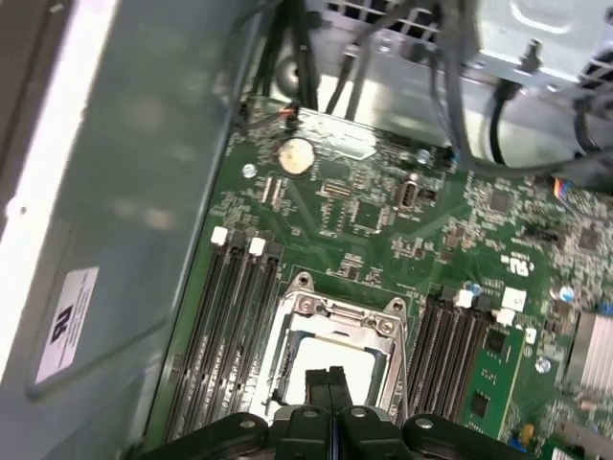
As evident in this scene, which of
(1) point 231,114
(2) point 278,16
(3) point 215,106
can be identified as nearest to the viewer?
(3) point 215,106

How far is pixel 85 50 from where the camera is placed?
2.62 inches

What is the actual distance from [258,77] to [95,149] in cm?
15.9

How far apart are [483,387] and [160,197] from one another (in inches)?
7.36

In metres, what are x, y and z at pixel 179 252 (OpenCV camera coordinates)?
(-0.063, 0.009, 0.192)

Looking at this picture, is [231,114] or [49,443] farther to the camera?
[231,114]

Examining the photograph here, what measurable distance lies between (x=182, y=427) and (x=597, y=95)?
0.312 meters

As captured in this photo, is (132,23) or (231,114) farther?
(231,114)

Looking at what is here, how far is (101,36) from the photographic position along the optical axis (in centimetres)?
6.7

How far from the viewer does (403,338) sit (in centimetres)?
21.3

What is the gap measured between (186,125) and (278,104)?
0.259 ft

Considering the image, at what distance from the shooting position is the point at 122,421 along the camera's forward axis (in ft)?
0.603

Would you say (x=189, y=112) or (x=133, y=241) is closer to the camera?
(x=133, y=241)

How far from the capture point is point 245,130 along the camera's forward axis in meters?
0.217

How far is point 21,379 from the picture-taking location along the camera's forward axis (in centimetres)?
8.9

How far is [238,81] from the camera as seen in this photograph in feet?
0.696

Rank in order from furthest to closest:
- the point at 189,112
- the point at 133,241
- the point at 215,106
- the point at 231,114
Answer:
the point at 231,114, the point at 215,106, the point at 189,112, the point at 133,241

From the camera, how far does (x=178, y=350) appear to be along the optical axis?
21.2cm

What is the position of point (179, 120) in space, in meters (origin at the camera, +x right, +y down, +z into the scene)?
(-0.048, -0.044, 0.146)

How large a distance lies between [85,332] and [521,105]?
0.263 m

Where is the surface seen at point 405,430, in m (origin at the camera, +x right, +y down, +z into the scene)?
(0.028, 0.055, 0.106)

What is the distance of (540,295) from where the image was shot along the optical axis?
22.2 centimetres

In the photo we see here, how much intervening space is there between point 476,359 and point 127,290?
182mm
